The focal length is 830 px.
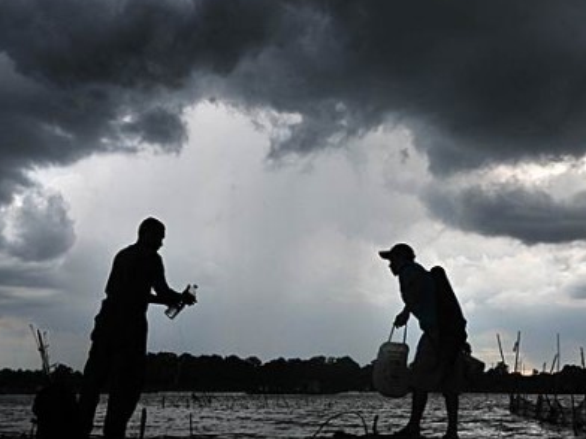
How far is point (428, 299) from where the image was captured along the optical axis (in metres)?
10.1

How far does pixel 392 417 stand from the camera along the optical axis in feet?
122

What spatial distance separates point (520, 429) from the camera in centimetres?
2477

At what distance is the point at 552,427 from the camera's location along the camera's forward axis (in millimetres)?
26260

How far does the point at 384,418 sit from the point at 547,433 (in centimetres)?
1347

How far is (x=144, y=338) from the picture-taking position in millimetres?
9133

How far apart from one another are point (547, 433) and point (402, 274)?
46.5 ft

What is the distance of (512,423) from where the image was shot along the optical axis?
29.2m

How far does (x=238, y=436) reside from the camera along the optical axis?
66.5ft

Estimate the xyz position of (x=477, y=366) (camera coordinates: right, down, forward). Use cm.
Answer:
(232, 186, 1043)

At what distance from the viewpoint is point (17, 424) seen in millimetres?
31427

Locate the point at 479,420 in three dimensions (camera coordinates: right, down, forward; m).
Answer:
(7.07, 7.65, 31.53)

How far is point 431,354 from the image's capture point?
33.1 ft

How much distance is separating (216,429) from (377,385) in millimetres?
17375

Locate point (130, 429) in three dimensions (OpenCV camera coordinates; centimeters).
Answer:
(-547, 709, 2780)

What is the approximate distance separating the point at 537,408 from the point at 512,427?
24.2 ft
